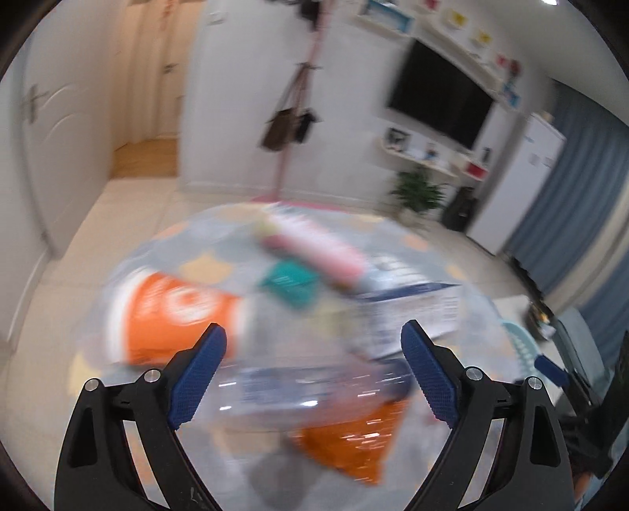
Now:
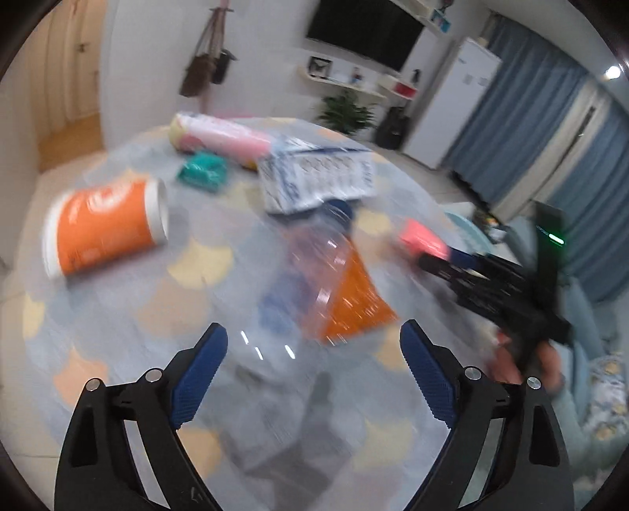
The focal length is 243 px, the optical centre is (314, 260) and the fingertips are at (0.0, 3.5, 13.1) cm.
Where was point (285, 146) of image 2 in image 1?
[377, 273]
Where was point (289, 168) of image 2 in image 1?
[382, 314]
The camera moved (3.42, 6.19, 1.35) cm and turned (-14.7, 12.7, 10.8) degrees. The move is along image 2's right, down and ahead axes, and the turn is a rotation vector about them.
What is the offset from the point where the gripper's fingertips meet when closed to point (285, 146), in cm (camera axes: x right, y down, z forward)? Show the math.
Same point in image 1: (377, 273)
Lens distortion: too large to triangulate
Estimated depth ~ 22.7 cm
Right of the camera ~ -2.9 cm
Down from the camera ~ -11.7 cm
From the fingertips = (right, down, depth) - fingertips = (-2.9, -11.7, 22.7) - (0.0, 3.5, 13.1) = (-2.9, -15.2, 9.6) cm
Would the fingertips close on that exact spot? no
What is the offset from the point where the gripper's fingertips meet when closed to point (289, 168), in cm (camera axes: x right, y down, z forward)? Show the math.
Same point in image 1: (382, 314)
Lens distortion: too large to triangulate
Estimated depth ~ 19.2 cm
Right of the camera ~ -2.1 cm
Down from the camera ~ -7.8 cm
From the fingertips = (right, down, depth) - fingertips = (-2.1, -7.8, 19.2) - (0.0, 3.5, 13.1) = (-2.1, -11.3, 6.1) cm
Would the fingertips close on that exact spot? no
